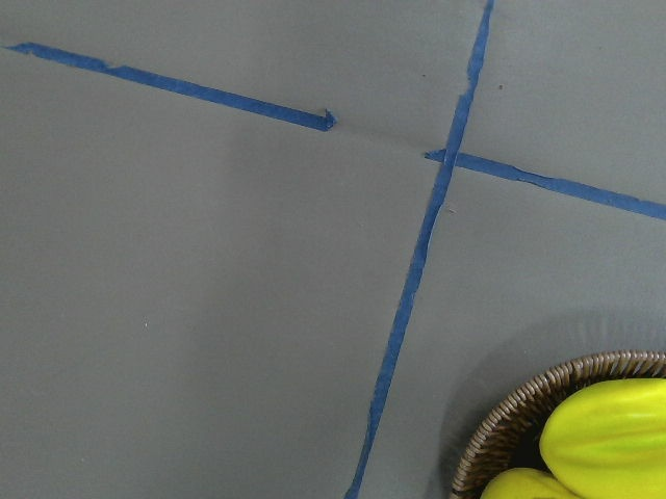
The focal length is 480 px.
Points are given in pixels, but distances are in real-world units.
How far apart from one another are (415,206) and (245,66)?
0.17m

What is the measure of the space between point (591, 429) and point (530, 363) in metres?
0.07

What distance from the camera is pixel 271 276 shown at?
0.36 metres

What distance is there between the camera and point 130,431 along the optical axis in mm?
365

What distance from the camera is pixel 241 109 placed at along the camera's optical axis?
0.36 m

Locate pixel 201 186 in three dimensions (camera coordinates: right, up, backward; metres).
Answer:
(-0.100, 0.046, -0.361)

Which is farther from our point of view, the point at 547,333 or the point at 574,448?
the point at 547,333

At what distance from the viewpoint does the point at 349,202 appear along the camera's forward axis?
35.2cm

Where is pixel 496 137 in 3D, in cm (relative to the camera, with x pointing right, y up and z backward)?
(11.6, 7.9, -34.4)

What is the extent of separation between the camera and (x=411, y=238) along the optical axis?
34.8cm

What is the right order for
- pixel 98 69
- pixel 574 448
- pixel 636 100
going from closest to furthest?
pixel 574 448 < pixel 636 100 < pixel 98 69

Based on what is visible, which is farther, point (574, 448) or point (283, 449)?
point (283, 449)

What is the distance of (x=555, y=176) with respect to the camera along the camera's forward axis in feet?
1.11

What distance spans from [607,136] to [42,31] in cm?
43.0

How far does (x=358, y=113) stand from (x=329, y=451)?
248mm

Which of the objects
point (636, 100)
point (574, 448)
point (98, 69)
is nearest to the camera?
point (574, 448)

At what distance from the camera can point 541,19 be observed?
0.34 m

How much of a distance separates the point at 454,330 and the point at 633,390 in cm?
11.3

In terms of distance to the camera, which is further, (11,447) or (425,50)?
(11,447)

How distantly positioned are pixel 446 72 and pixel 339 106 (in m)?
0.08

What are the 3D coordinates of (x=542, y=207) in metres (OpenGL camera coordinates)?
(0.147, 0.029, -0.341)

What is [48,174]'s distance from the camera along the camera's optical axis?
1.217 ft

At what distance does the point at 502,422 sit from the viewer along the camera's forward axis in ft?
0.99
